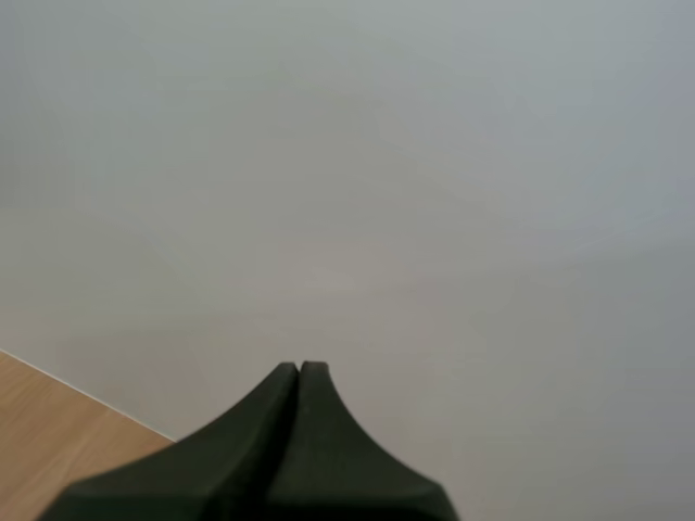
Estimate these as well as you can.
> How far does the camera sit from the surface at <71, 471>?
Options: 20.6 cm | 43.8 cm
43.8 cm
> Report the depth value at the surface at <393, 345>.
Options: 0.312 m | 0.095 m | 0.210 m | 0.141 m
0.312 m
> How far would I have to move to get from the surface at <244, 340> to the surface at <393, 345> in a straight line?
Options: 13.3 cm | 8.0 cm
13.3 cm
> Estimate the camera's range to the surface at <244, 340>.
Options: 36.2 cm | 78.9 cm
36.2 cm
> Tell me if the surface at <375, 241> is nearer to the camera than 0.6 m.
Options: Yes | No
Yes
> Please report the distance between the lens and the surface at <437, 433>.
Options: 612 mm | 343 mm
343 mm
